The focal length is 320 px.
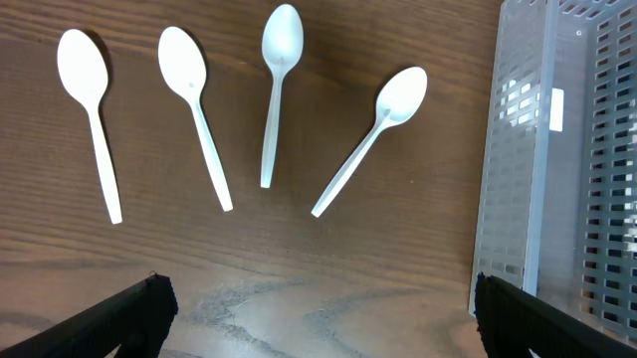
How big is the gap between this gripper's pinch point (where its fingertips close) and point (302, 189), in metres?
0.20

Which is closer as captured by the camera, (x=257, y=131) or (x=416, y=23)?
(x=257, y=131)

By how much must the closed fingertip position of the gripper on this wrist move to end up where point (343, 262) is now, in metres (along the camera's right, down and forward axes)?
(0.021, 0.040, 0.196)

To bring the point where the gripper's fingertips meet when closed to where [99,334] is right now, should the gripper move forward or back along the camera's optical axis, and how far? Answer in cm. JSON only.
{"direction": "back", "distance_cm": 2.9}

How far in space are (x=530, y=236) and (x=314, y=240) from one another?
167 millimetres

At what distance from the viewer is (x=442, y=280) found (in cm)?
29.8

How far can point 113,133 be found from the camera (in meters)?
0.28

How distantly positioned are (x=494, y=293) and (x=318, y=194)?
21.7cm

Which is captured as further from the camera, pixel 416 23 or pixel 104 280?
pixel 416 23

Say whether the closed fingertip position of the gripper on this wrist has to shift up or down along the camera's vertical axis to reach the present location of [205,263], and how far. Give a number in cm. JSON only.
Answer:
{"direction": "down", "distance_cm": 3.8}

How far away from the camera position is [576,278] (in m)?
0.31

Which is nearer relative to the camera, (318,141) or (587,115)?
(318,141)

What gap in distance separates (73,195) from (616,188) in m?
0.48

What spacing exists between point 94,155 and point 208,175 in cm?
9.9

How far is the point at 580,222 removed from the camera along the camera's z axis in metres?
0.31

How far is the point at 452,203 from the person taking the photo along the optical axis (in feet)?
1.01

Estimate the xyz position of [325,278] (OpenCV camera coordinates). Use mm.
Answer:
(4, 88, 288)

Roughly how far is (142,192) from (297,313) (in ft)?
0.56

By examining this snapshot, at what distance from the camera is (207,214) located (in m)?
0.28

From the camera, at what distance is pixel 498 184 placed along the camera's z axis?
28.2 cm

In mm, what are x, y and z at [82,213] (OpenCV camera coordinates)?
(-204, 28, 273)

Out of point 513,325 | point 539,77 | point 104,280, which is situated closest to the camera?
point 513,325

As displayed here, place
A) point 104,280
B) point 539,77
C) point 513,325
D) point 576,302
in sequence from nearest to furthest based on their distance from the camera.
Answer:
point 513,325 → point 539,77 → point 104,280 → point 576,302

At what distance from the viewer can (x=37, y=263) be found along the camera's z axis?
10.45 inches

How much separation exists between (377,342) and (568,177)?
0.811ft

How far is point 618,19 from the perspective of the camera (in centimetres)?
31.3

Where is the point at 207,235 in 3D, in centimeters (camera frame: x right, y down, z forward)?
(-9.9, 4.8, 28.2)
